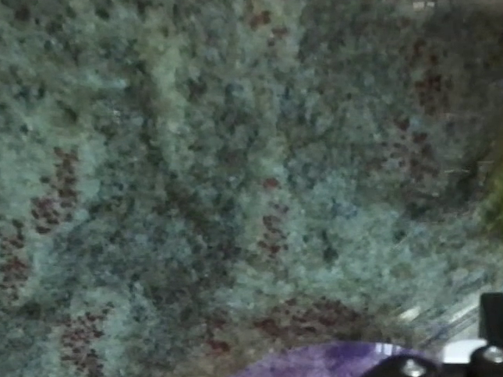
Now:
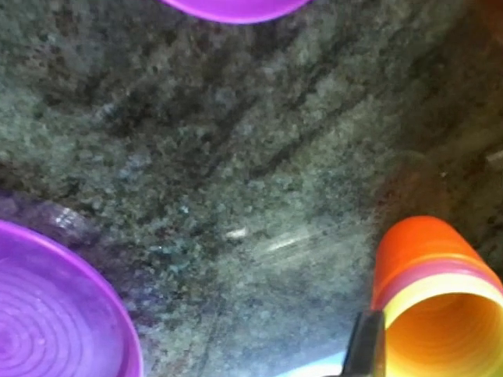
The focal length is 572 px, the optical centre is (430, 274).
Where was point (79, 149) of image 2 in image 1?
[451, 270]
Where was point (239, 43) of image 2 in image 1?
out of view
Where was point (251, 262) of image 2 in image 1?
out of view
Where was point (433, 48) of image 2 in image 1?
out of view
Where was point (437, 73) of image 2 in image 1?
out of view
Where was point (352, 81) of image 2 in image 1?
out of view
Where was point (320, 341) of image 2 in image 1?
out of view
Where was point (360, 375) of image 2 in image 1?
on the gripper
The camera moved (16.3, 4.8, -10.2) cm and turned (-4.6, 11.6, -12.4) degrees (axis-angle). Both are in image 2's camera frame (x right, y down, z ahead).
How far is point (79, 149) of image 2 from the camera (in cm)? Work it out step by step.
In image 1: (451, 270)
Lens distortion: small
Corrected for the turn = (451, 270) rotated by (4.6, -11.6, 12.4) degrees = (340, 216)
Parallax in x = 340 - 79 = 261 px
Pixels from centre = 340 - 430 = -90 px
Depth = (focal length * move right - pixels from centre * move ahead) / parallax = (572 * 16.3 - (-90) * (-10.2)) / 261 = (9323.6 - 918) / 261 = 8405.6 / 261 = 32.2 cm
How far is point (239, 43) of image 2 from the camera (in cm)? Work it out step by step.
In image 1: out of view, so can't triangulate
Depth by eye: about 31.0 cm
